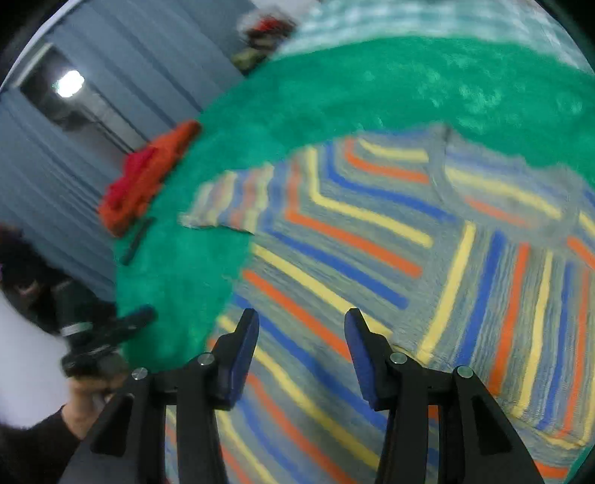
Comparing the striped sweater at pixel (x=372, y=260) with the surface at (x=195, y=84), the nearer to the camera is the striped sweater at pixel (x=372, y=260).
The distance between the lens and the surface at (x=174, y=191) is 526 mm.
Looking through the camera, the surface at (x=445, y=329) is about 119 mm away.
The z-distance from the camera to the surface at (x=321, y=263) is 193 mm.
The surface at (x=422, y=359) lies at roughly 117 mm from the camera.
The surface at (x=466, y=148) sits 167 mm from the camera.
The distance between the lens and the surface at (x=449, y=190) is 162 mm.
